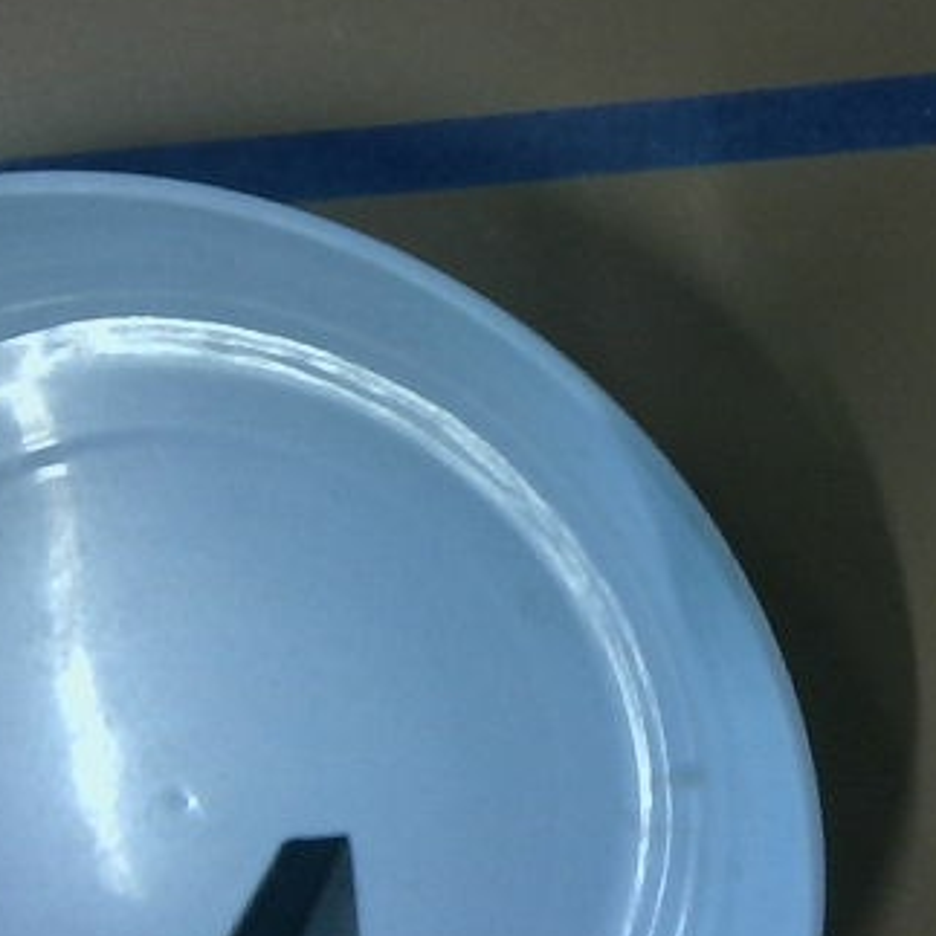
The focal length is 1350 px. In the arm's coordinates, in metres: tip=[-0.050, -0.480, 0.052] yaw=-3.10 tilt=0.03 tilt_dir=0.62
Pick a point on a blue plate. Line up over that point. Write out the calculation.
Blue plate: at (163, 607)
Where the gripper would land: (748, 745)
Gap right in the picture ≈ -0.089 m
Gap up in the picture ≈ 0.019 m
Picture right, in the arm's axes = (cos(yaw), sin(yaw)) = (cos(-3.10), sin(-3.10)) = (-0.999, -0.042)
Picture up, in the arm's axes = (-sin(yaw), cos(yaw)) = (0.042, -0.999)
Move = gap right × picture right + gap up × picture up = -0.089 × (-0.999, -0.042) + 0.019 × (0.042, -0.999) = (0.090, -0.015) m
Goal = tip + move = (-0.050, -0.480) + (0.090, -0.015) = (0.040, -0.495) m
Distance to move = √(0.090² + (-0.015)²) = 0.091 m
Lined up before moving (within 0.02 m)? 0.091 ≥ 0.02, so no
